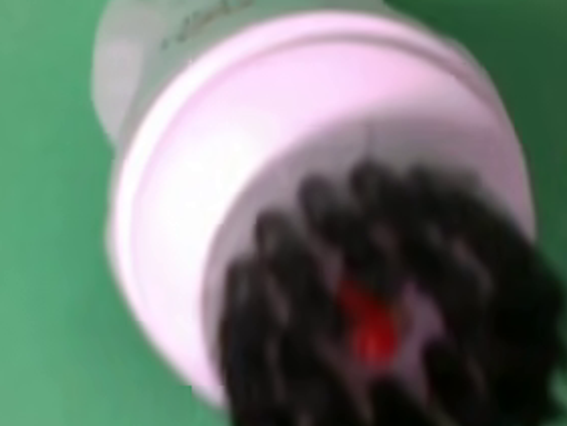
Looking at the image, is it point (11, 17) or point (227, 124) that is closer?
point (227, 124)

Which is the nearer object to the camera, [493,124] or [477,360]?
[477,360]

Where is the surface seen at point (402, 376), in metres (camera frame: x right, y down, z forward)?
(0.009, 0.013, 0.099)

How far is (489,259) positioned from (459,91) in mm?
27

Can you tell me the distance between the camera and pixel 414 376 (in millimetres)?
99

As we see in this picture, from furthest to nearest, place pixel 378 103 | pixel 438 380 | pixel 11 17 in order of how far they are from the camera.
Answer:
pixel 11 17 > pixel 378 103 > pixel 438 380

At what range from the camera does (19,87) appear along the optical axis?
0.24m

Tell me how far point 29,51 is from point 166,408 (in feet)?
0.27

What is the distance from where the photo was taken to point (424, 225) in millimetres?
102

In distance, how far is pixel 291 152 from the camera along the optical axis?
0.12 meters

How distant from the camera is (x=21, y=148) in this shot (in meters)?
0.24

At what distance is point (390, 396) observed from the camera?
99mm

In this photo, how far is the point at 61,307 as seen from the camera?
0.25 meters

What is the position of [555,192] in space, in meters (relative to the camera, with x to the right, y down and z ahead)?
(0.056, -0.004, 0.260)

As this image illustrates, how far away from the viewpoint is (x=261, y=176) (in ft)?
0.38

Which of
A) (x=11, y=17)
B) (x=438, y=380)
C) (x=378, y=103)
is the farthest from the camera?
(x=11, y=17)

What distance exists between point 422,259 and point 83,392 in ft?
0.56

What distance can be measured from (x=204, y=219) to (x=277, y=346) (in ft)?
0.07

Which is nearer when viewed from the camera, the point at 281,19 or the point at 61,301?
the point at 281,19

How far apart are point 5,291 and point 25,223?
0.02 metres

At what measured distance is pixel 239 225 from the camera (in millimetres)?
115

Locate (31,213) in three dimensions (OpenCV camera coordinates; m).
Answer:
(-0.051, 0.000, 0.245)
